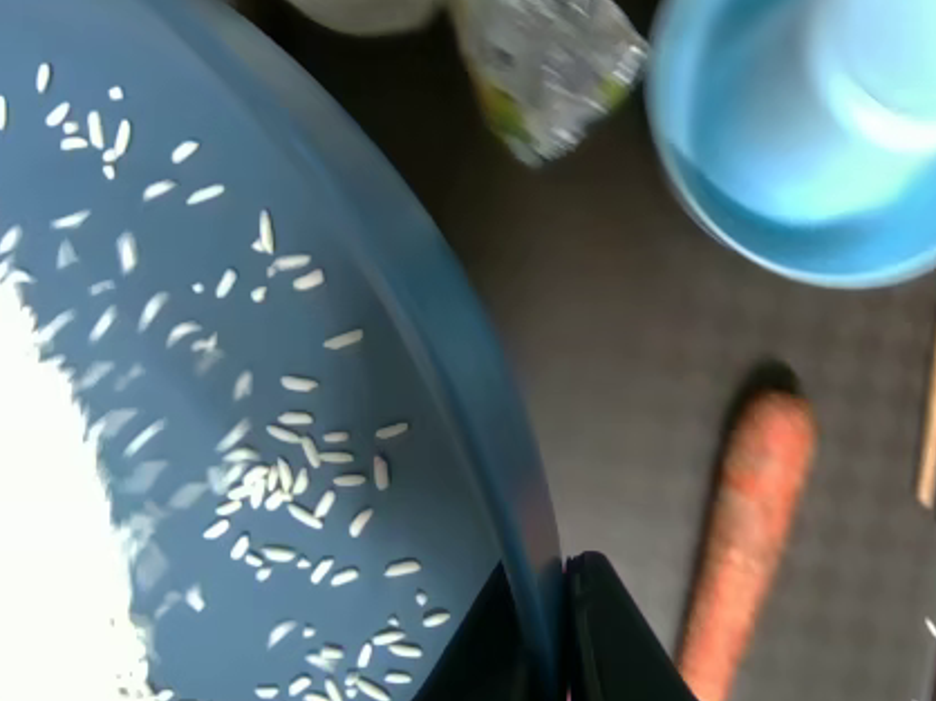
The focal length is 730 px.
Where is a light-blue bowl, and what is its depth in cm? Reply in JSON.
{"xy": [845, 187], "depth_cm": 21.5}
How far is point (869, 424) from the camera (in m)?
0.27
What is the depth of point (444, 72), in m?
0.26
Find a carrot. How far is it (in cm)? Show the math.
Position in the image: (771, 442)
Edge pixels: (705, 540), (778, 563)
Size in the image = √((778 - 705)² + (563 - 540)²) = 77 px
Actual size ≈ 2.6 cm
Depth = focal length · actual size / size in the image = 730 · 2.6 / 77 = 24.6 cm
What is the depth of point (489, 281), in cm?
26.1
